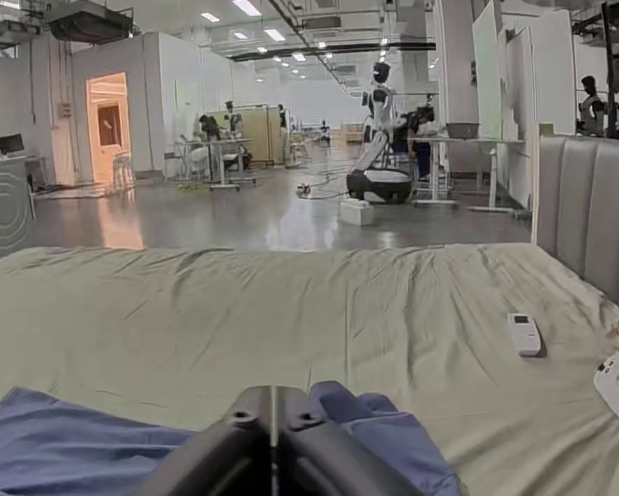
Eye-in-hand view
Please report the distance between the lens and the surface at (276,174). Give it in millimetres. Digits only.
6838

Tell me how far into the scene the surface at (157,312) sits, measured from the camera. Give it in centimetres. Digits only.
83.1

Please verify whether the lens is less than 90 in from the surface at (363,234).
No.

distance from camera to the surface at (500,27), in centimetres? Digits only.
342.6

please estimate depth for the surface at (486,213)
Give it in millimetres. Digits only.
3707

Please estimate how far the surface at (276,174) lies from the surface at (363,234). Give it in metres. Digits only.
3.951

